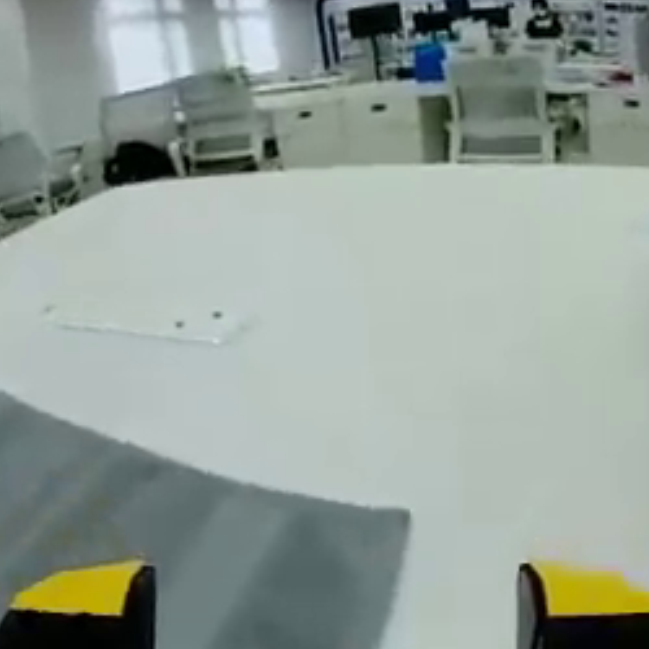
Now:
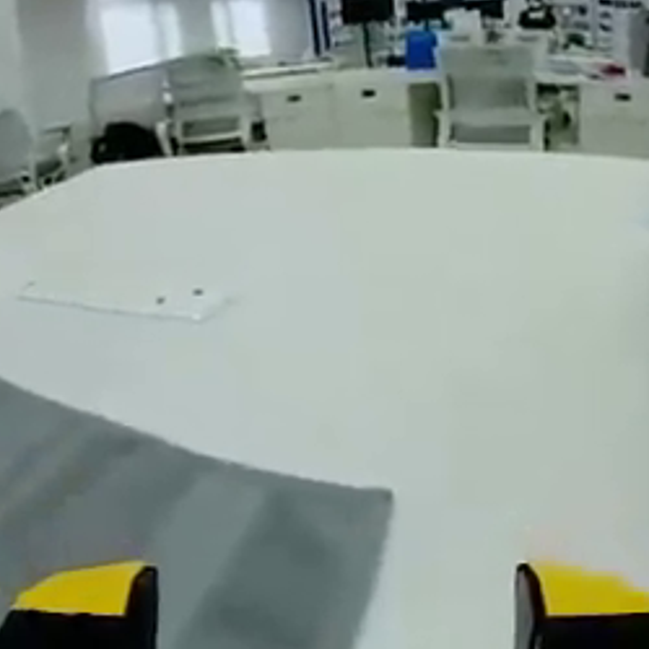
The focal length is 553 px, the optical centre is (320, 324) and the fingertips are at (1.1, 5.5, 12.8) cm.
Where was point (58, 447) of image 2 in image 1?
[82, 473]
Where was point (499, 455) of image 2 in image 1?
[511, 470]
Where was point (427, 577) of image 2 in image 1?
[441, 592]
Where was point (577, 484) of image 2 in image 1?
[586, 496]
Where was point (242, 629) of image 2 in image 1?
[264, 646]
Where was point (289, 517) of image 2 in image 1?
[308, 538]
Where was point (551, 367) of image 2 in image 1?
[562, 382]
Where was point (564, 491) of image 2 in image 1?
[574, 504]
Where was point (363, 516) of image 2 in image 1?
[381, 536]
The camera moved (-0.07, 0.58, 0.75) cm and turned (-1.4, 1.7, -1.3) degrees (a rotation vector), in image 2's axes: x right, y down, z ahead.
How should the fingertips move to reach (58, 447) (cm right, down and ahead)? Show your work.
In image 1: (82, 473)
Lens distortion: too large to triangulate
Depth by eye ≈ 29.2 cm
Right of the camera ≈ -15.4 cm
Down from the camera ≈ 7.2 cm
From the fingertips = (right, down, depth) − fingertips = (-15.4, 7.2, 29.2) − (1.1, 5.5, 12.8) = (-16.5, 1.7, 16.4) cm
Would the fingertips close on that exact spot? no
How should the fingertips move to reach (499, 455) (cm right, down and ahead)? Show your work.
In image 1: (511, 470)
Lens distortion: too large to triangulate
Depth by eye ≈ 25.3 cm
Right of the camera ≈ 8.7 cm
Down from the camera ≈ 6.4 cm
From the fingertips = (right, down, depth) − fingertips = (8.7, 6.4, 25.3) − (1.1, 5.5, 12.8) = (7.6, 0.9, 12.5) cm
Would the fingertips close on that exact spot? no
